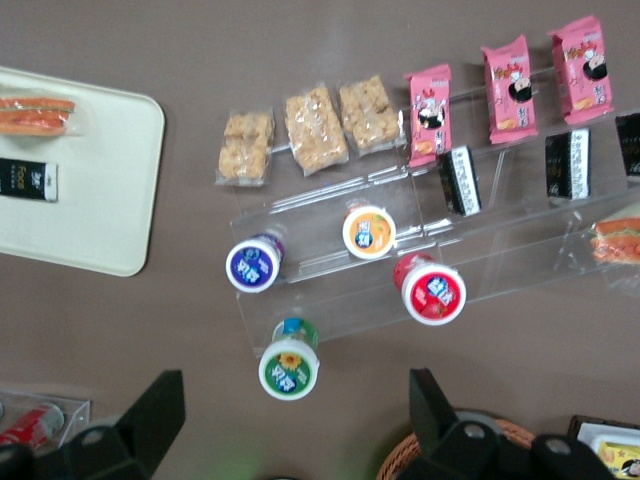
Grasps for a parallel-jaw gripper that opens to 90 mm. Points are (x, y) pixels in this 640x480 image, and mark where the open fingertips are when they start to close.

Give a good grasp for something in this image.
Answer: [[217, 145], [278, 151]]

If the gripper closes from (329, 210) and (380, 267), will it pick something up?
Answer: No

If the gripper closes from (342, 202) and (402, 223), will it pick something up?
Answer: No

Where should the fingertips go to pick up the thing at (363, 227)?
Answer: [[340, 251], [393, 208]]

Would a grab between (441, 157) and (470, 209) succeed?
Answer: No

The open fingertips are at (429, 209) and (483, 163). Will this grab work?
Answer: Yes

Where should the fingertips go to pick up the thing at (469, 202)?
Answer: [[453, 143], [461, 219]]

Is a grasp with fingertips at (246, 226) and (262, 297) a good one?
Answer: Yes

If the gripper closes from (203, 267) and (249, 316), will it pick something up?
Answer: No

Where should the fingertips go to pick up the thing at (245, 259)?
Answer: [[233, 237], [281, 285]]

